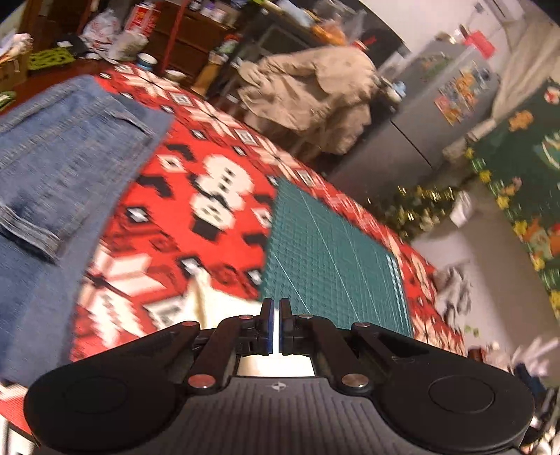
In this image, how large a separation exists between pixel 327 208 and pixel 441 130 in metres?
1.430

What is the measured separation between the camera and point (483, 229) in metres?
1.112

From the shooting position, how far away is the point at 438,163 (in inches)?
58.11

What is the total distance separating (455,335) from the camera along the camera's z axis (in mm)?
520

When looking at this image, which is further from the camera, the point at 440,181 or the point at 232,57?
the point at 440,181

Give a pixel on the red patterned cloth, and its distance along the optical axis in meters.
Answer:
(195, 182), 0.284 meters

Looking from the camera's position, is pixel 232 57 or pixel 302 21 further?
pixel 232 57

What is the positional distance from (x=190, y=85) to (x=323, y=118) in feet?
3.473

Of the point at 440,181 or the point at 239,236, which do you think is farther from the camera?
the point at 440,181

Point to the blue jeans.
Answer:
[60, 154]

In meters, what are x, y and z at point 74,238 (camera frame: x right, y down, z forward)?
(-0.148, -0.004, 0.145)

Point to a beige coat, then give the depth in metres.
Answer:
[307, 95], 0.881 metres

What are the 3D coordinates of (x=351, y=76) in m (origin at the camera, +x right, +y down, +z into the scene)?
(0.265, -0.617, 0.791)

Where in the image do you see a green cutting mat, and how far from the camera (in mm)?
(329, 252), 369 mm

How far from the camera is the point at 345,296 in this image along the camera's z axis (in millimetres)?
336

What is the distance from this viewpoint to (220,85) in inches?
52.41

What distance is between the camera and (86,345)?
0.132 meters

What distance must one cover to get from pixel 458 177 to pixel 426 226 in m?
0.401

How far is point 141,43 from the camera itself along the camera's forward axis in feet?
3.705

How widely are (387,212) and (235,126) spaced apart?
1.416 metres

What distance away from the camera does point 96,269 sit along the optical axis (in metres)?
0.165
